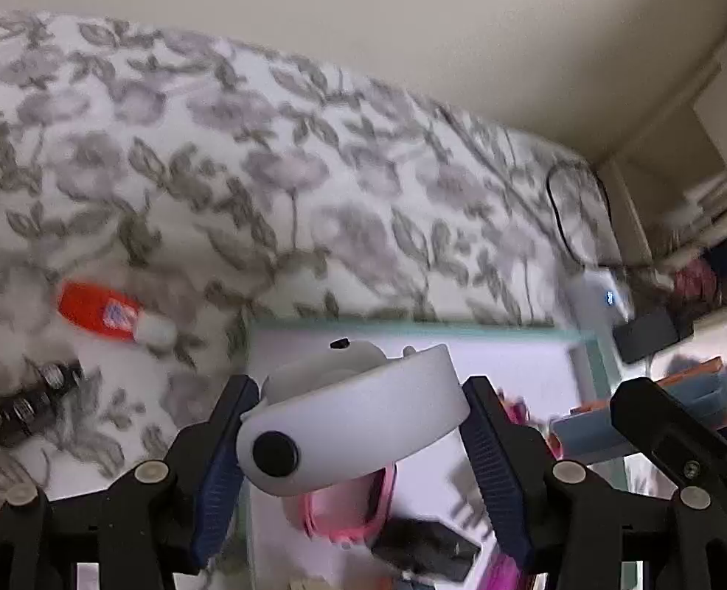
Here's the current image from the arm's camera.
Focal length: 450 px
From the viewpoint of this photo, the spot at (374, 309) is 0.320 meters away.
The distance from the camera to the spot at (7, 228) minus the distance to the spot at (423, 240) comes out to -0.130 meters.
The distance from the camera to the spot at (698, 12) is 0.366 meters.
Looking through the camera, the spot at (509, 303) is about 0.376 meters away.
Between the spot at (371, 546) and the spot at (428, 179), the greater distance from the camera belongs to the spot at (428, 179).
